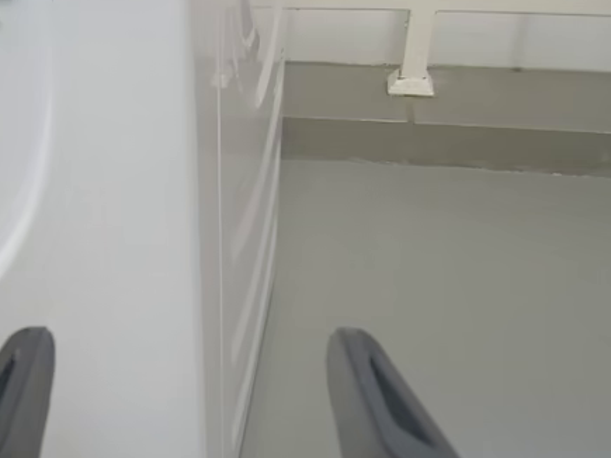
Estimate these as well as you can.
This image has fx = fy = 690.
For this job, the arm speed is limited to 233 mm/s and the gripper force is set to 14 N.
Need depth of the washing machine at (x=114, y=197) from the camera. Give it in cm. 31.9 cm
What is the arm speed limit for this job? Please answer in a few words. 233 mm/s
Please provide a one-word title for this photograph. Appliance
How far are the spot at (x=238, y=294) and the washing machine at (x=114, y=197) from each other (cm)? 17.7 cm
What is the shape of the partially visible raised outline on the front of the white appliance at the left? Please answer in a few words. Curved, like a circular arc
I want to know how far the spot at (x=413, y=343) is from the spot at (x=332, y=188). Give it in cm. 33.2 cm
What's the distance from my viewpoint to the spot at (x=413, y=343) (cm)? 77.0 cm
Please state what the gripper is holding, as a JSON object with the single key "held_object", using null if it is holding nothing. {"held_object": null}
